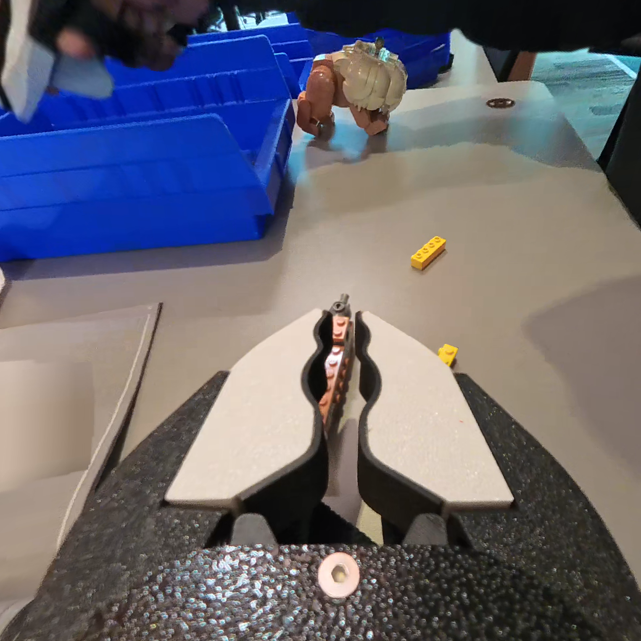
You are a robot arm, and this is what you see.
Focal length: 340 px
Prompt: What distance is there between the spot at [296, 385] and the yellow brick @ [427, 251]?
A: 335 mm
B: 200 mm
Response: B

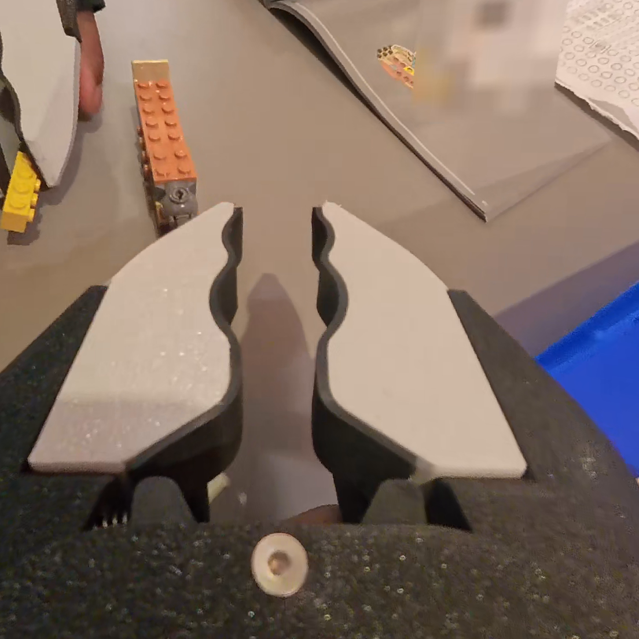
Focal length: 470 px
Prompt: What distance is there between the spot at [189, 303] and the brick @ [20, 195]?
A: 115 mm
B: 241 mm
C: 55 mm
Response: A

